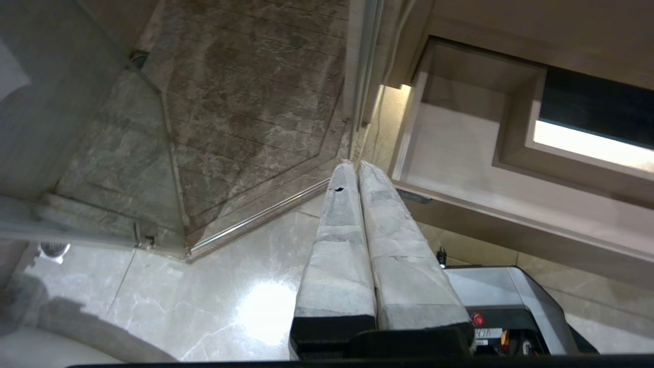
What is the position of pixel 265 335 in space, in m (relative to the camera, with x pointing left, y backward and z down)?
(0.180, -0.981, 0.433)

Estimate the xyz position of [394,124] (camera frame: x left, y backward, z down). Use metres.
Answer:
(-0.240, -1.148, -0.229)

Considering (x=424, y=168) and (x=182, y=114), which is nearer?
(x=424, y=168)

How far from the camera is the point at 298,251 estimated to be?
103.9 centimetres

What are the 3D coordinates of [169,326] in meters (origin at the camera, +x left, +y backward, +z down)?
(0.466, -0.975, 0.404)

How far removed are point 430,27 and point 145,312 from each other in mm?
1089

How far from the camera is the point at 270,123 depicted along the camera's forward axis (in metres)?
1.12

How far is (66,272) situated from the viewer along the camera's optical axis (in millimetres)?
995

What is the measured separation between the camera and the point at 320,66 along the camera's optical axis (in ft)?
3.87

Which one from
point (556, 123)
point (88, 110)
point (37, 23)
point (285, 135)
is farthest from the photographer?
point (285, 135)

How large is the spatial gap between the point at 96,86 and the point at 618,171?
3.937ft

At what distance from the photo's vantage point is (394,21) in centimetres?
62.7

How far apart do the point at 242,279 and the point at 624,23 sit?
1063 mm

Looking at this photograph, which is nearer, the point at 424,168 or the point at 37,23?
the point at 37,23

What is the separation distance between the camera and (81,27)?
741mm

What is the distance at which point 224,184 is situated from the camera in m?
1.07

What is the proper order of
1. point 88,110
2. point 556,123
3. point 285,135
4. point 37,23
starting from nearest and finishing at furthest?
point 37,23, point 88,110, point 556,123, point 285,135

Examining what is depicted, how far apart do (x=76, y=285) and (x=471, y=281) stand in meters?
1.12

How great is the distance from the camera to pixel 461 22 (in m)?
0.68

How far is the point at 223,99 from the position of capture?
3.762 ft

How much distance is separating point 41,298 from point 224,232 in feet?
1.83

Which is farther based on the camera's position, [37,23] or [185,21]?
[185,21]

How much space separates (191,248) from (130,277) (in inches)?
8.18
